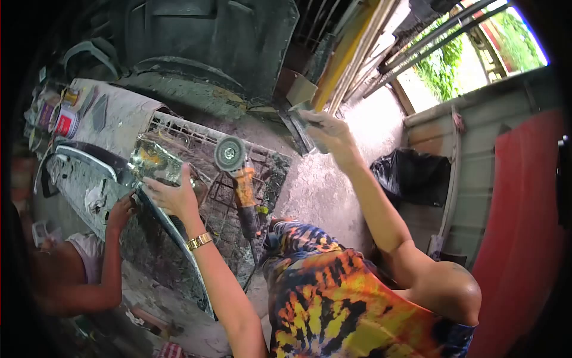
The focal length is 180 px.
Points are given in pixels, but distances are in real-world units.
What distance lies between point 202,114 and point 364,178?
144.4cm

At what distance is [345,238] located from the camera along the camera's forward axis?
1471 millimetres

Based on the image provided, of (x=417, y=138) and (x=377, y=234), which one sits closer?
(x=377, y=234)

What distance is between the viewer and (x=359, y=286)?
22.2 centimetres

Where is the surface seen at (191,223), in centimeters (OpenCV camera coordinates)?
(-20.4, 8.2, 32.2)

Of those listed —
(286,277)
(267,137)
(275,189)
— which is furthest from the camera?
(267,137)

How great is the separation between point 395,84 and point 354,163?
207.5cm

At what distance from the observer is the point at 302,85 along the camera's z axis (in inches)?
45.64

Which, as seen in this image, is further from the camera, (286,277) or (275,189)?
(275,189)

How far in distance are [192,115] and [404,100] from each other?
2.177 meters

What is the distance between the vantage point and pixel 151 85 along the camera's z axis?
1.237 meters

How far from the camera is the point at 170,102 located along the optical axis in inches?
49.33

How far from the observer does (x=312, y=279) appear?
31.9cm

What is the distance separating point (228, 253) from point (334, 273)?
379 millimetres

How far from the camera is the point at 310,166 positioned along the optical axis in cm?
148.8

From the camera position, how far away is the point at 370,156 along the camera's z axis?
1.628 m

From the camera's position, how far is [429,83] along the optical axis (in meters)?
1.748

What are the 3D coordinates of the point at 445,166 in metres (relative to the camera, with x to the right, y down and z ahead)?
(1.180, -0.123, 1.035)

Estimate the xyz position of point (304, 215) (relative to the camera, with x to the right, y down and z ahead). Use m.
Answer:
(0.097, 0.258, 1.449)

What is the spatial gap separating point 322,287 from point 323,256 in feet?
0.304

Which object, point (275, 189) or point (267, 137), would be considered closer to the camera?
point (275, 189)

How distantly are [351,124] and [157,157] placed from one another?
5.287ft

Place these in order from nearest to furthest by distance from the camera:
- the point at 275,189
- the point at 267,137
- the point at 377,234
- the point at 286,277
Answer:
the point at 377,234 < the point at 286,277 < the point at 275,189 < the point at 267,137
